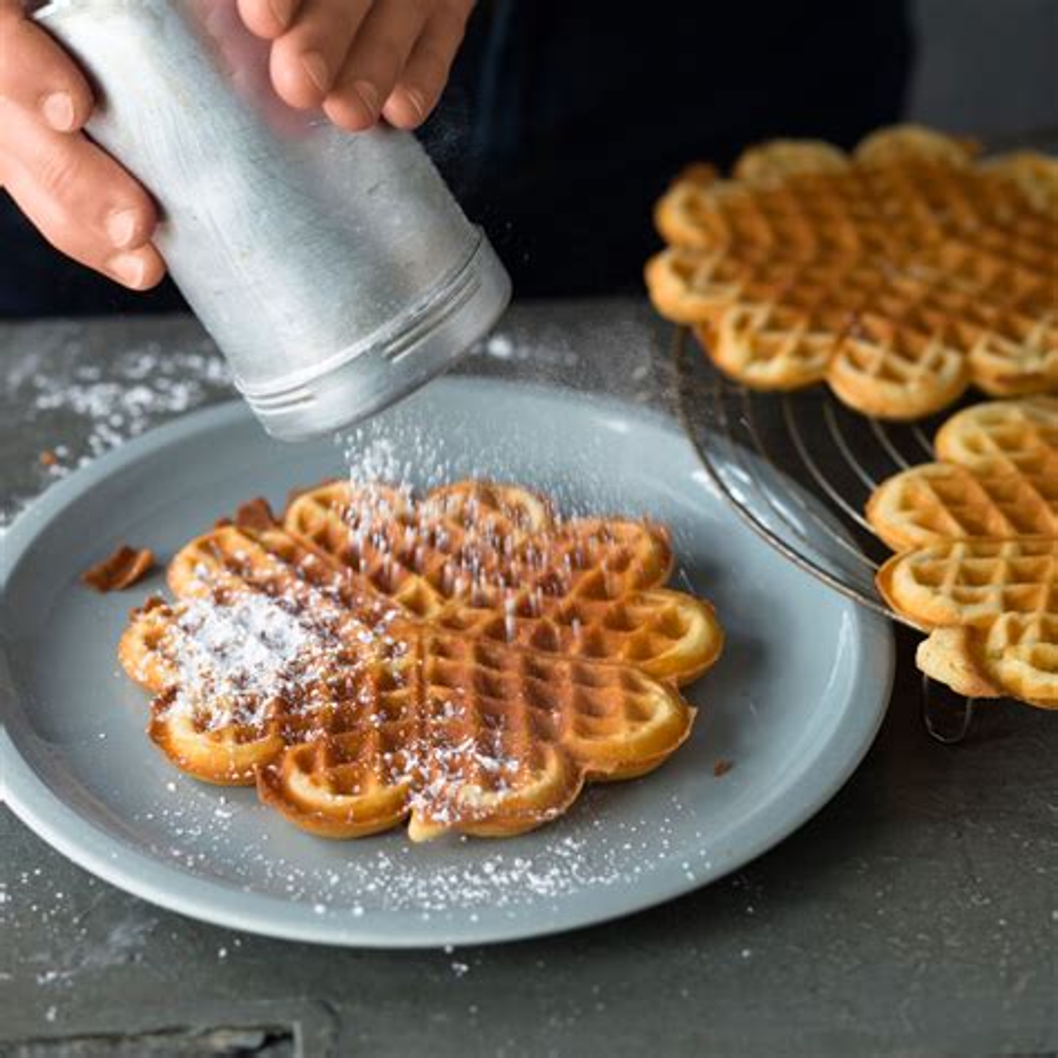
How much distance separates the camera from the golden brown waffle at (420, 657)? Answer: Approx. 787 millimeters.
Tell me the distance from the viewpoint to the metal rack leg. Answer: Approx. 782 millimeters.
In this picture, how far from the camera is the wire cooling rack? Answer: Approx. 895 millimeters.
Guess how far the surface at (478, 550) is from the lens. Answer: Approx. 833 millimeters.
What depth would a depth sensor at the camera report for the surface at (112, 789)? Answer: Approx. 753 millimeters.
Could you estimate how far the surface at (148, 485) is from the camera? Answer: Approx. 880 millimeters.
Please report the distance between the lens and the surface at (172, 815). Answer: Approx. 743 millimeters.
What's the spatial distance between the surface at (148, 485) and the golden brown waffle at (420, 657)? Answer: Approx. 138 millimeters.
